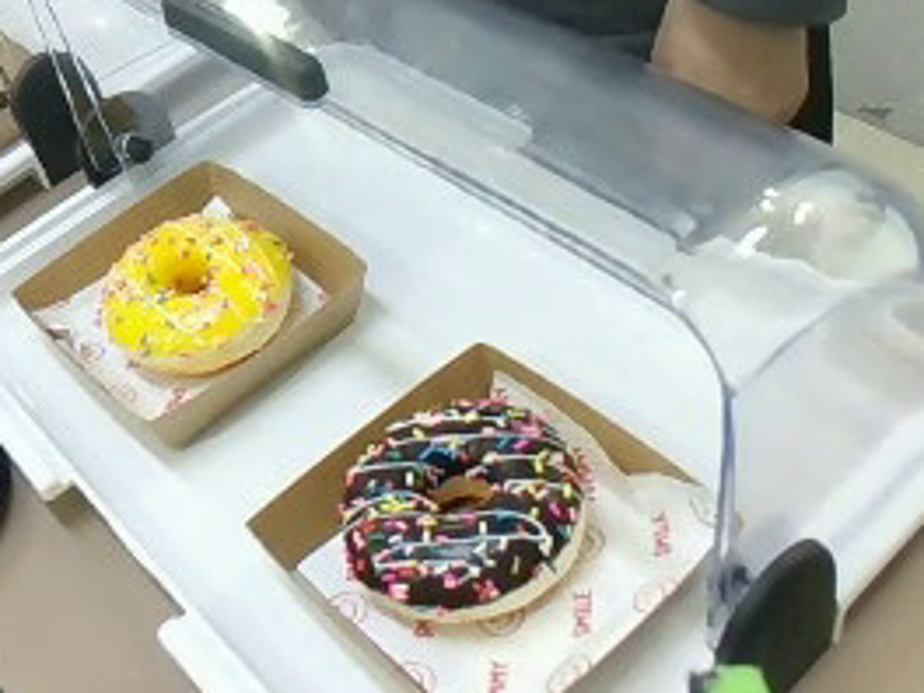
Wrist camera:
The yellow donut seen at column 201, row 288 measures 9.1 centimetres across.
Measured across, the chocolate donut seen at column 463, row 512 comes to 9.0 centimetres.
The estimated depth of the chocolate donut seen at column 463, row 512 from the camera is 45.5 centimetres.
